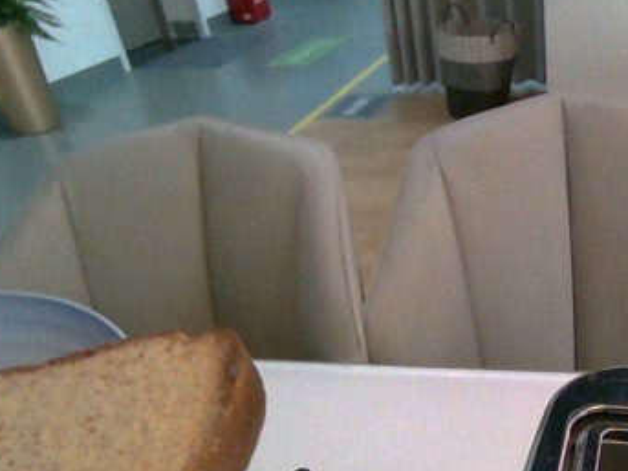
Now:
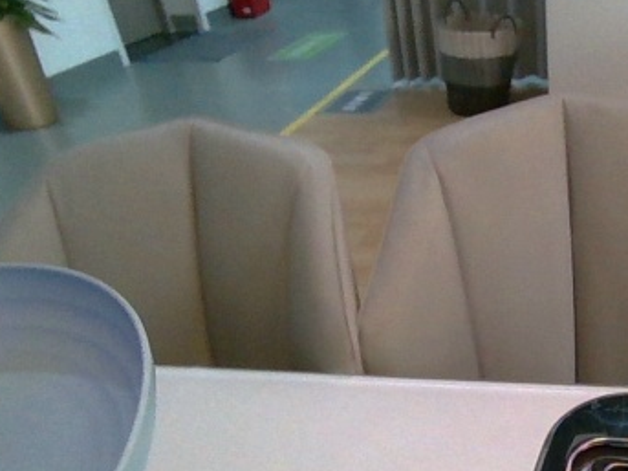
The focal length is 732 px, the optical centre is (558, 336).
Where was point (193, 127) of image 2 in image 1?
[201, 126]
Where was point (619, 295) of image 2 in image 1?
[617, 289]
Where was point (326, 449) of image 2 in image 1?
[334, 435]
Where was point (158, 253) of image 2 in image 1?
[167, 249]
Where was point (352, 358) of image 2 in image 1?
[358, 348]
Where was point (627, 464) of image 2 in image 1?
[622, 429]
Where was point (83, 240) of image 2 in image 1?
[94, 237]
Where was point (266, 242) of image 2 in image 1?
[273, 237]
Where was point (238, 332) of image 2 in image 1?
[246, 325]
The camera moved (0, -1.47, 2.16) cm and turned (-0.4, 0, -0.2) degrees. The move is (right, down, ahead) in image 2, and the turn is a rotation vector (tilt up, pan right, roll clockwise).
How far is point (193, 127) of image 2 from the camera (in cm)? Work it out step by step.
Same point in image 1: (201, 126)
Lens distortion: small
With the camera's turn undone = (201, 126) rotated by (0.4, 0, 0.2) degrees = (201, 119)
Parallax in x = 201 − 193 = 8 px, too small to triangulate
Depth by eye ≈ 81.6 cm
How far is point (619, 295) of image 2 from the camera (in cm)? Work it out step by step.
Same point in image 1: (617, 289)
Lens distortion: small
With the camera's turn undone = (617, 289) rotated by (0.4, 0, 0.2) degrees = (617, 284)
Parallax in y = 284 − 295 = -11 px
Pixels from centre = 284 − 336 = -52 px
Depth = (focal length × move down − pixels from centre × move ahead) ÷ parallax = (732 × (-1.47) − (-52) × 2.16) ÷ (-11) = (-1076.04 − (-112.32)) ÷ (-11) = -963.72 ÷ (-11) = 87.6 cm
